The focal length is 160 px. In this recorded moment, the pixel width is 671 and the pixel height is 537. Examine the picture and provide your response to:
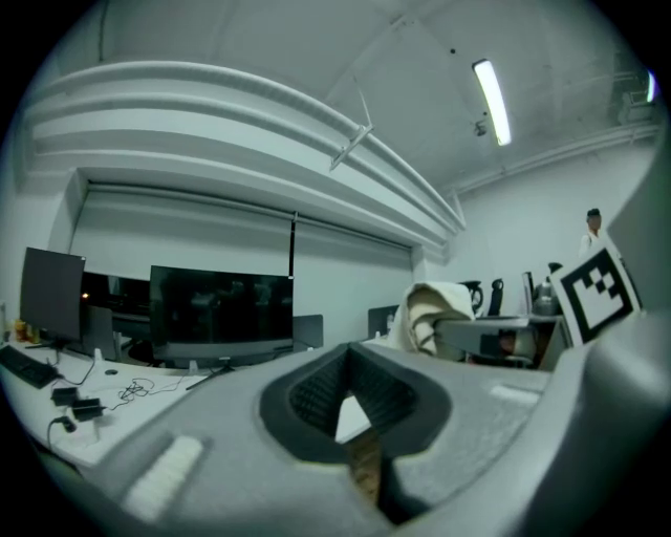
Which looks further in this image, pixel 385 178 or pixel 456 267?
pixel 456 267

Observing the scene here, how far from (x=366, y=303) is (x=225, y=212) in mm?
1064

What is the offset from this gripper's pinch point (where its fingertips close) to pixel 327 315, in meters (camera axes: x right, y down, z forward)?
(-0.064, 0.241, 0.840)

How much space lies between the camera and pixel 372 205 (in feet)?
3.544

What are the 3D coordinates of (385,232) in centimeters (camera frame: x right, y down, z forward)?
(39.1, -28.4, 122.5)

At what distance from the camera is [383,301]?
125.4 cm

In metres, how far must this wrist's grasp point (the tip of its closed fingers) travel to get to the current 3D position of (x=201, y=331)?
0.492

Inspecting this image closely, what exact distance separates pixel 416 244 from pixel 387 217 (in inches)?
20.72

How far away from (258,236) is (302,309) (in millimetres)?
469

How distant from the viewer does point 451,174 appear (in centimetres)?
158.2

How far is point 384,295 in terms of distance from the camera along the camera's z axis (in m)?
1.271

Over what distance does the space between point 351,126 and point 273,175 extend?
46.6 cm

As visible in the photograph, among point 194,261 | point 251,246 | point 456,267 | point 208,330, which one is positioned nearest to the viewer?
point 208,330

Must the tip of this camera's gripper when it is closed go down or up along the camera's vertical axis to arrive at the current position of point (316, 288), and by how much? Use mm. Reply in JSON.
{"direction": "down", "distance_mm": 75}

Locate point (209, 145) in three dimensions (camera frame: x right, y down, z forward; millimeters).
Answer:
(-556, -535, 471)

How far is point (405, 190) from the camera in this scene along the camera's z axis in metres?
0.933

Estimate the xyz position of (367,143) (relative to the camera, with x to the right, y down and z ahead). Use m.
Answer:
(0.134, -0.544, 0.579)

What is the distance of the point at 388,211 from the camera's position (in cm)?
117.1

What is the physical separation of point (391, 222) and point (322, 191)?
0.643m

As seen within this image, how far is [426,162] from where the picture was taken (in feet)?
4.781

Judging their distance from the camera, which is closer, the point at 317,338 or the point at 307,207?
the point at 317,338

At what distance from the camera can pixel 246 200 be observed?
72.4 cm

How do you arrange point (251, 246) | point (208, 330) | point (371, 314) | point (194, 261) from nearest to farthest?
point (208, 330) → point (194, 261) → point (251, 246) → point (371, 314)

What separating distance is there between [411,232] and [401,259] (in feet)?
0.940

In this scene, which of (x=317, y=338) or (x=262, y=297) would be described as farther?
(x=317, y=338)

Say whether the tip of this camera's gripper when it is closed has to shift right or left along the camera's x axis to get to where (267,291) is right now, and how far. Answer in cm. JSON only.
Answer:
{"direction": "left", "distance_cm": 23.5}

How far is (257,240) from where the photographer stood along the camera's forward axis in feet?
2.539
